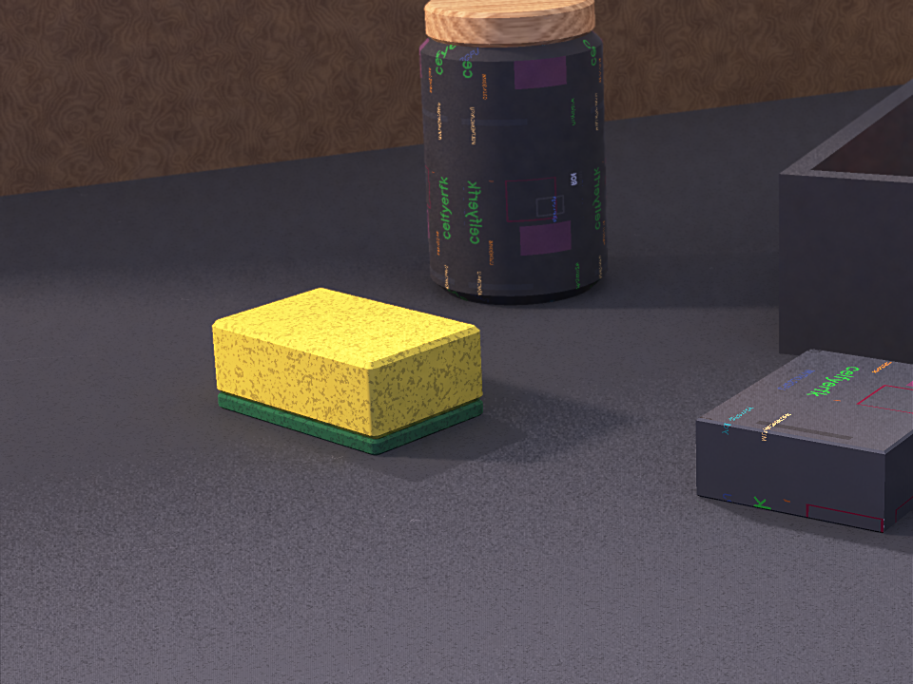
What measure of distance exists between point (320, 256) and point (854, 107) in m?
0.423

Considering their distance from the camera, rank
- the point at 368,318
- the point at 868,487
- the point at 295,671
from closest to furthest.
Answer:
1. the point at 295,671
2. the point at 868,487
3. the point at 368,318

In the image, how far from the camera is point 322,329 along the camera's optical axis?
846 mm

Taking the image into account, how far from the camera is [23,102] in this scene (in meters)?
1.219

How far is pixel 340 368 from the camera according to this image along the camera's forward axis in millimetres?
814

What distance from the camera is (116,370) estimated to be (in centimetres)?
92.4

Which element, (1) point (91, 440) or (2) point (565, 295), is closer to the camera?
(1) point (91, 440)

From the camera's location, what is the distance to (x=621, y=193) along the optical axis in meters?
1.175

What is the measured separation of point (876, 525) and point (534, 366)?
0.214 m

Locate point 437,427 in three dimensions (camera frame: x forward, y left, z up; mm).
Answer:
(834, 7, -32)

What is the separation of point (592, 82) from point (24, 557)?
36.0 cm

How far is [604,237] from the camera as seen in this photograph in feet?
3.289

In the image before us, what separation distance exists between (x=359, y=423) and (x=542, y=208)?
0.193m

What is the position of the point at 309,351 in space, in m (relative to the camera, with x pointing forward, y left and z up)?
(0.826, 0.054, -0.003)

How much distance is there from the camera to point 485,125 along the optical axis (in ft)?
3.150

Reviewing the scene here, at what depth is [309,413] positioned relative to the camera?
834 millimetres

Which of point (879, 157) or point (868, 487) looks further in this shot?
point (879, 157)

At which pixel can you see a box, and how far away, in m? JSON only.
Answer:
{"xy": [815, 442], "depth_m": 0.730}
